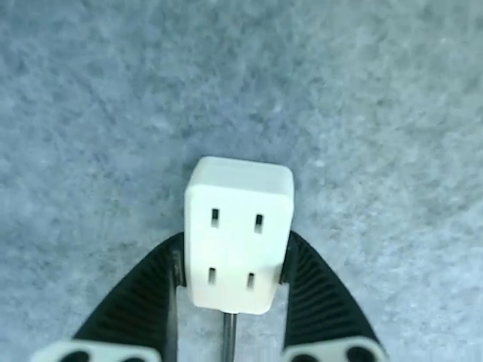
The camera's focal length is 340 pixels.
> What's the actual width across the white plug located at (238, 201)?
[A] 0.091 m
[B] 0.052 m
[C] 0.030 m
[C]
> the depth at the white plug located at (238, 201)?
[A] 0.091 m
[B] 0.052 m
[A]
